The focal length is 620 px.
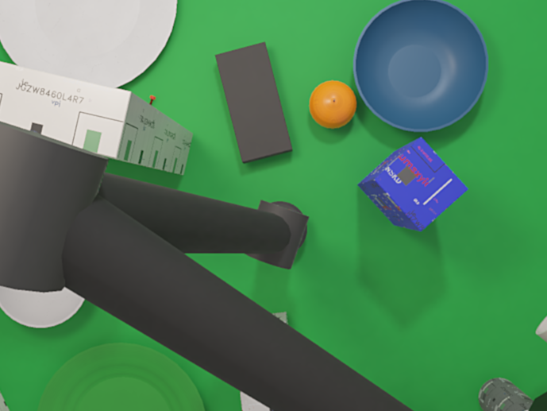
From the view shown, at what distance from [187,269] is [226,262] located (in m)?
0.556

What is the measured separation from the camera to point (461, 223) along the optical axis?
0.828 m

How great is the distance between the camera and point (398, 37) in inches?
32.43

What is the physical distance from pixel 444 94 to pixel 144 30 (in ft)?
1.335

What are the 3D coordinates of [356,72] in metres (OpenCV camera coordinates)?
(0.106, -0.169, 0.792)

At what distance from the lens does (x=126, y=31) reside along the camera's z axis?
840 mm

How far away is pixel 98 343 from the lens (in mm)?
847

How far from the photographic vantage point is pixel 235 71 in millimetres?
808

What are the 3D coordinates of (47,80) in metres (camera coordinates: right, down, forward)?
(-0.192, -0.106, 0.529)

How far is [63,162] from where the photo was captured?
24.4cm

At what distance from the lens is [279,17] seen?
836mm

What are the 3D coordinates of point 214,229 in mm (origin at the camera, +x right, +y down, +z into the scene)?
(-40, 16, 428)

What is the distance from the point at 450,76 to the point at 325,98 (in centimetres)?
17.8

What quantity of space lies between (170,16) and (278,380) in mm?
632

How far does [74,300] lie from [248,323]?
59.4 centimetres

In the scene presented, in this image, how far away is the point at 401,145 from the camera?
2.724 ft

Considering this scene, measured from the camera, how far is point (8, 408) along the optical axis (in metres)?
0.852

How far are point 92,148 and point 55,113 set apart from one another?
0.044 m
